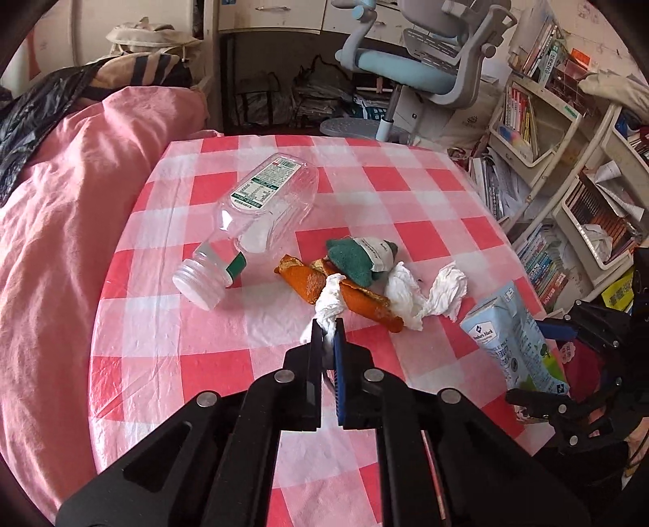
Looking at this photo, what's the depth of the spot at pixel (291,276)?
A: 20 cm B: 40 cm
A: 20 cm

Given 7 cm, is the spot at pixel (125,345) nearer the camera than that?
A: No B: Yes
A: No

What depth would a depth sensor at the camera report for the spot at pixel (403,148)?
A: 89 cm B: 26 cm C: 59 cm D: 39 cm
D: 39 cm

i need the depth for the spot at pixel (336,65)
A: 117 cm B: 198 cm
A: 117 cm

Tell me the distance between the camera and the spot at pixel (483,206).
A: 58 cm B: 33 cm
B: 33 cm

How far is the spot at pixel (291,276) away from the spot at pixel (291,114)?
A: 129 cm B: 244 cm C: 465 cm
A: 129 cm

